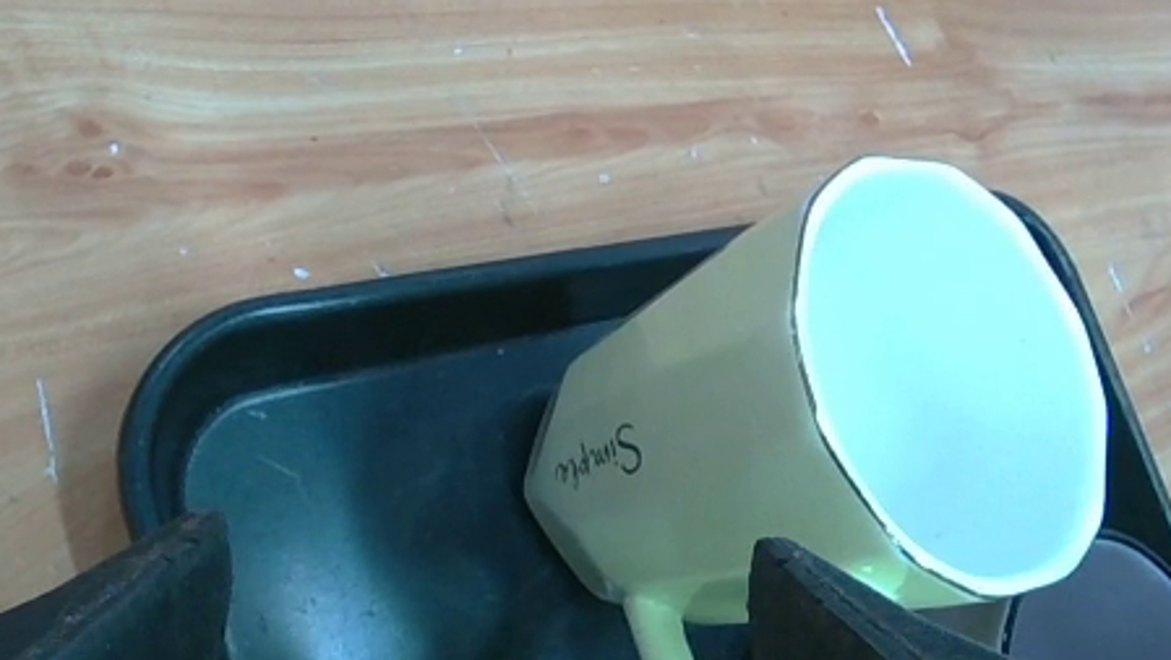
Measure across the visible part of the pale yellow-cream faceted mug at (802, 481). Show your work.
Physical size ≈ 11.2 cm
Opposite edges: (629, 615), (1061, 282)
Size in the image = √((1061 − 629)² + (615 − 282)²) = 545 px
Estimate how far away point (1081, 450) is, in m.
0.197
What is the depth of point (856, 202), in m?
0.186
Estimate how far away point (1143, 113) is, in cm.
47.8
